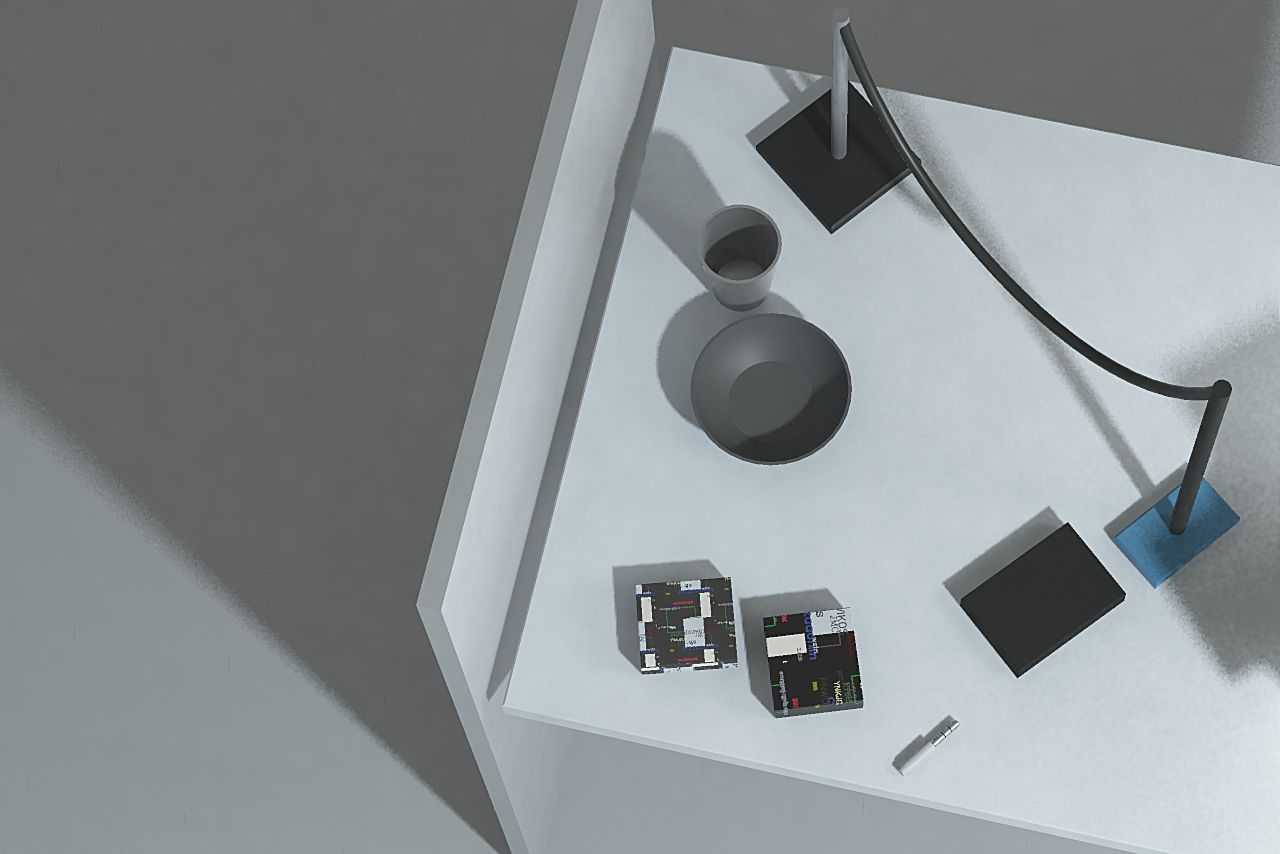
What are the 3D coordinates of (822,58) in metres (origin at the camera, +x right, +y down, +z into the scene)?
(0.207, -0.417, 3.961)

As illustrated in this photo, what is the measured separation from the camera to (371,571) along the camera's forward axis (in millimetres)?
3787

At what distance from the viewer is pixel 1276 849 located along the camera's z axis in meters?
2.940

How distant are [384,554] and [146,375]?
1.124 feet

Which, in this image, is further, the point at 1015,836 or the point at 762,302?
the point at 1015,836

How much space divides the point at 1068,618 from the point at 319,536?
108.4cm

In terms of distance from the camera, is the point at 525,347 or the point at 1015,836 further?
the point at 1015,836

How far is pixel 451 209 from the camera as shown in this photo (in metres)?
3.921

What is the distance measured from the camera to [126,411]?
151.99 inches

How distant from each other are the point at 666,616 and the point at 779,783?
72.8cm

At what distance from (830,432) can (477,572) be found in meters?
0.373

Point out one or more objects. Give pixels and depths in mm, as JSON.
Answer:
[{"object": "cup", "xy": [739, 255], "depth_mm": 3127}, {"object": "box", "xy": [686, 626], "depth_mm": 3000}]

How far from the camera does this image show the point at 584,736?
3.716 m

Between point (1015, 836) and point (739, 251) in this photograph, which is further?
point (1015, 836)

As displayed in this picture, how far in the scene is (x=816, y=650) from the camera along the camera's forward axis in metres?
2.986

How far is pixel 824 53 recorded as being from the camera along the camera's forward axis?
3963mm

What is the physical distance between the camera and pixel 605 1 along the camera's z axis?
289.4 centimetres

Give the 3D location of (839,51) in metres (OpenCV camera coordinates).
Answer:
(0.167, -0.315, 2.934)
